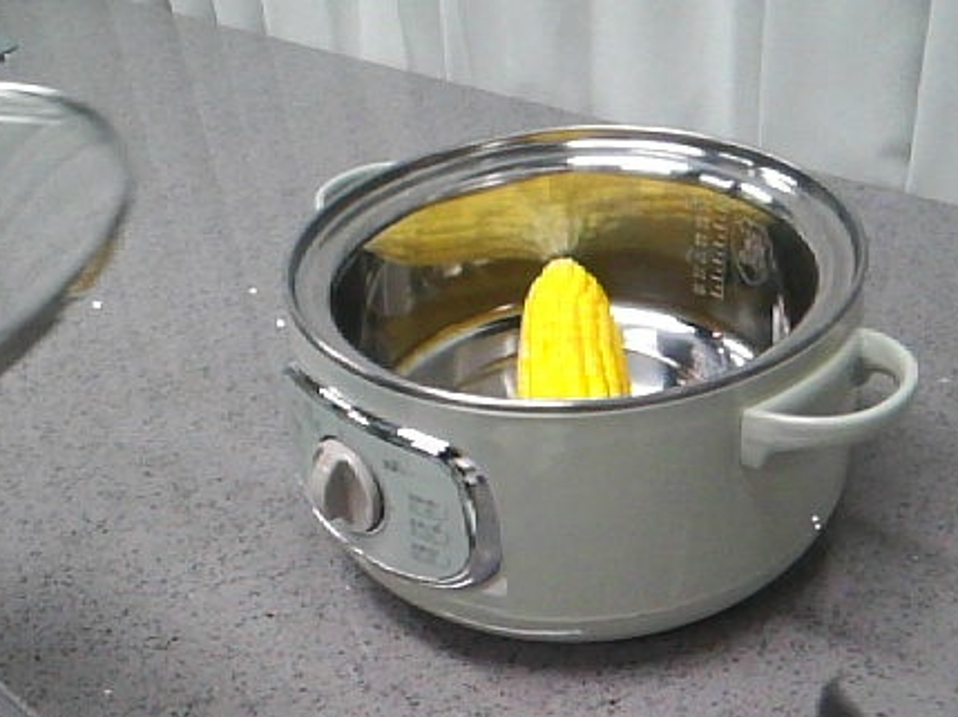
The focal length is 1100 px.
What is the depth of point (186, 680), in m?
0.47
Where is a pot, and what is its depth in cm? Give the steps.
Position in the image: (604, 519)
Opposite edges: (295, 442), (862, 328)
Size in pixels = √((862 - 295)² + (442 - 328)²) = 578 px
Physical size ≈ 22.4 cm
Distance from the camera = focal length × physical size / size in pixels = 1100 × 22.4 / 578 = 42.6 cm
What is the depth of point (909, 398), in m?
0.38
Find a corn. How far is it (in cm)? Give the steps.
Position in the image: (568, 351)
Opposite edges: (521, 327), (617, 327)
Size in pixels = 617 - 521 = 96 px
Physical size ≈ 4.4 cm
Distance from the camera = focal length × physical size / size in pixels = 1100 × 4.4 / 96 = 50.4 cm
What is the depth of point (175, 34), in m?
1.15
